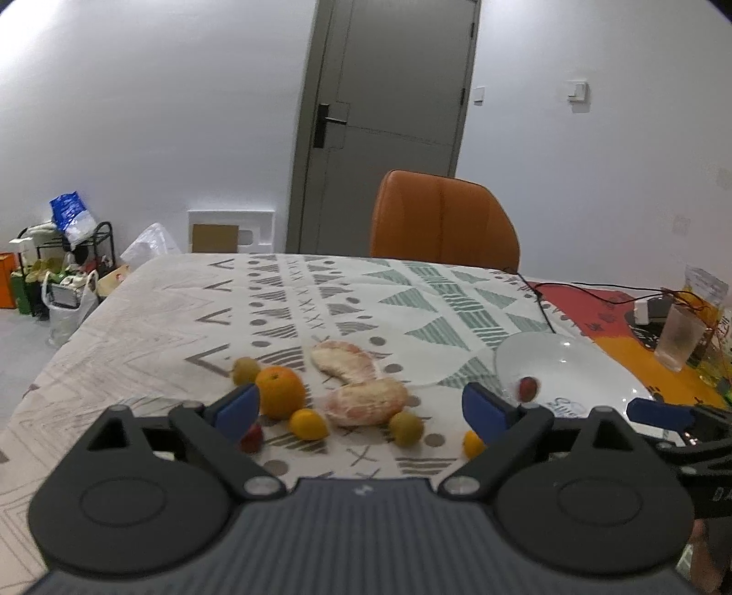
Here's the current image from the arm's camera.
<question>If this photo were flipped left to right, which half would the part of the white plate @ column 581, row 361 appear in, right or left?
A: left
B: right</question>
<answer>A</answer>
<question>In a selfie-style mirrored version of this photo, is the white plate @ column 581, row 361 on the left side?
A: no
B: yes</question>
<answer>B</answer>
